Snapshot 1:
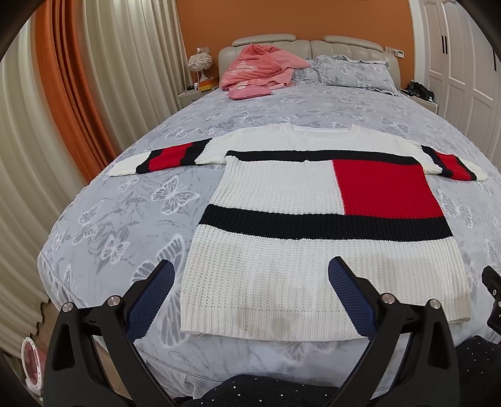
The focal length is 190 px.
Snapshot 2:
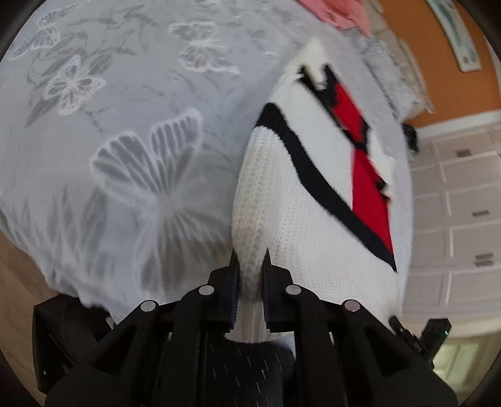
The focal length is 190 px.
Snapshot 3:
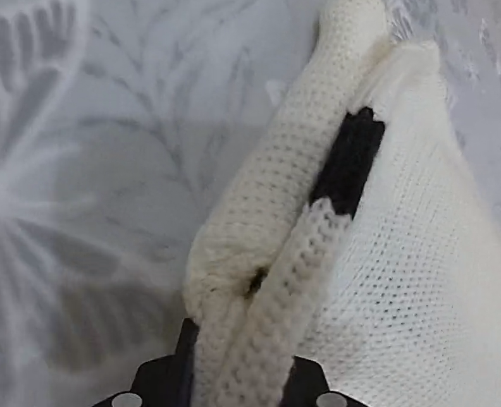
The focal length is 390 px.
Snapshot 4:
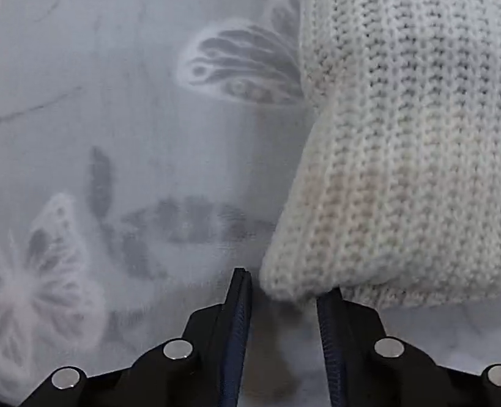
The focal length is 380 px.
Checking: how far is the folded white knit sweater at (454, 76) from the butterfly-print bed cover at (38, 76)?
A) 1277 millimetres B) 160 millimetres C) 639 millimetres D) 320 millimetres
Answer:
B) 160 millimetres
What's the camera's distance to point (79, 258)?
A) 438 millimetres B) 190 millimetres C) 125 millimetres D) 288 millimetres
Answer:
C) 125 millimetres
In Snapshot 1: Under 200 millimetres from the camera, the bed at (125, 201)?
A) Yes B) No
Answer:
B) No
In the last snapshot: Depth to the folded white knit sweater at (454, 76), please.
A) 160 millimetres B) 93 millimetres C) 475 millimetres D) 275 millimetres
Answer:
B) 93 millimetres
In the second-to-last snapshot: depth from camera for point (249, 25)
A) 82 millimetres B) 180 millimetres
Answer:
B) 180 millimetres
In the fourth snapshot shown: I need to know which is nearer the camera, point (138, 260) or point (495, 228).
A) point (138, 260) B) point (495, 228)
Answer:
B) point (495, 228)
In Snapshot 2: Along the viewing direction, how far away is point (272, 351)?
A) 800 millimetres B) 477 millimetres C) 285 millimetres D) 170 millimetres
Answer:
D) 170 millimetres
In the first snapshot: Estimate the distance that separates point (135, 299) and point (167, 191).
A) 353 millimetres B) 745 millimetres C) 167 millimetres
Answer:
A) 353 millimetres
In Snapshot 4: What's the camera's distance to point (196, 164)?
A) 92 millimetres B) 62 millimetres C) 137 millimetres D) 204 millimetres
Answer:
C) 137 millimetres
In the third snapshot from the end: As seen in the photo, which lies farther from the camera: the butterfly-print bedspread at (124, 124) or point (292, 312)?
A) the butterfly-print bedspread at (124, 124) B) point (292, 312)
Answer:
A) the butterfly-print bedspread at (124, 124)
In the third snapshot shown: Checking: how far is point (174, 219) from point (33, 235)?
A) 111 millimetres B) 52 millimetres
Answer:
B) 52 millimetres
